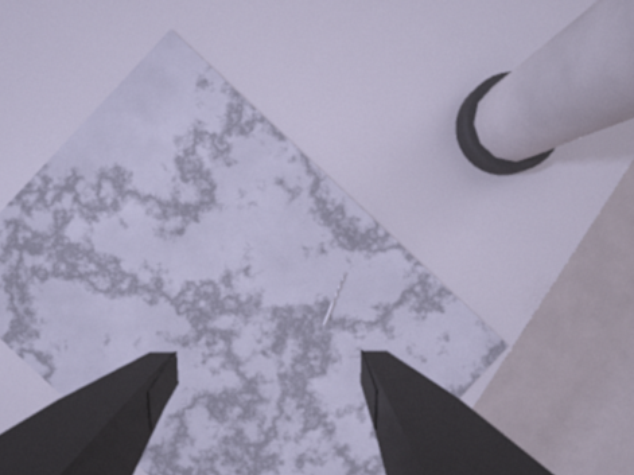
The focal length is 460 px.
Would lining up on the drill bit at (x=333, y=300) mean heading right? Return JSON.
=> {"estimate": true}
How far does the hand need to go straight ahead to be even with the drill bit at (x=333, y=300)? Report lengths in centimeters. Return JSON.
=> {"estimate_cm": 26.8}
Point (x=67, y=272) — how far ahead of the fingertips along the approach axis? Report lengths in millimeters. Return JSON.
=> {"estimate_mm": 273}
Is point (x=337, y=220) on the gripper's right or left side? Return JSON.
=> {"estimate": "right"}
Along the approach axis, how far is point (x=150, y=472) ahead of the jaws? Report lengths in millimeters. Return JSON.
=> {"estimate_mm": 242}
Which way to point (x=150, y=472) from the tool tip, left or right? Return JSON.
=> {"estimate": "left"}
